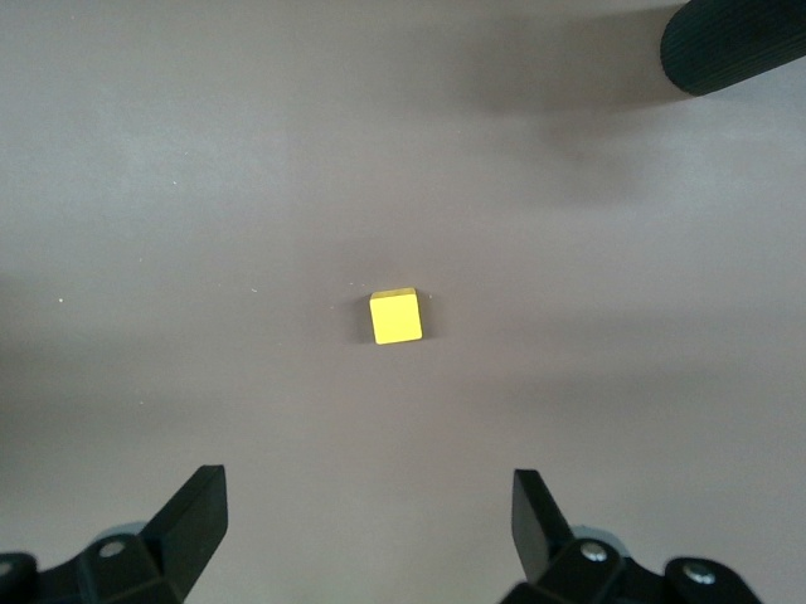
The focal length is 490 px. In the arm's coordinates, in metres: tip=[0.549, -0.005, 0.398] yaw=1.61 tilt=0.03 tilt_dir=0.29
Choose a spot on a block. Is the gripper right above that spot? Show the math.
Block: pixel (394, 315)
Where the gripper would land: (390, 312)
Error right in the image ≈ 0.005 m
Error up in the image ≈ -0.002 m
Image right, in the arm's axes = (cos(yaw), sin(yaw)) = (cos(1.61), sin(1.61)) = (-0.039, 0.999)
Image up, in the arm's axes = (-sin(yaw), cos(yaw)) = (-0.999, -0.039)
Move = error right · image right + error up · image up = 0.005 · (-0.039, 0.999) + (-0.002) · (-0.999, -0.039) = (0.002, 0.005) m
Target = tip + move = (0.549, -0.005) + (0.002, 0.005) = (0.551, 0.000) m
Length of the move = √(0.002² + 0.005²) = 0.005 m
Lined up (within 0.02 m)? 0.005 < 0.02, so yes
